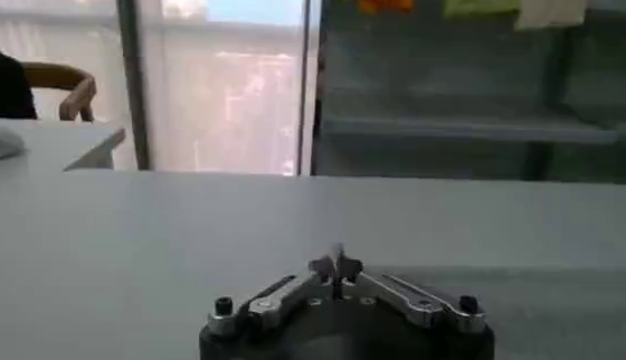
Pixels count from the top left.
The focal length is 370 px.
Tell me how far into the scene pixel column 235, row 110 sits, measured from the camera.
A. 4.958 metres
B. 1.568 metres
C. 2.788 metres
B
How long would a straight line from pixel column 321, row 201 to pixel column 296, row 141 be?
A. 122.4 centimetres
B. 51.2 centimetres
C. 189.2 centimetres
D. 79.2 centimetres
A
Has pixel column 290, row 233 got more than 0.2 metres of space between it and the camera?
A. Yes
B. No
A
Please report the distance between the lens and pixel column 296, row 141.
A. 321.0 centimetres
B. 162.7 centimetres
B
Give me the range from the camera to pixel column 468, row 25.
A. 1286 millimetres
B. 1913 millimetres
A
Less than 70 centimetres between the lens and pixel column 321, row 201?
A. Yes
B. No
A
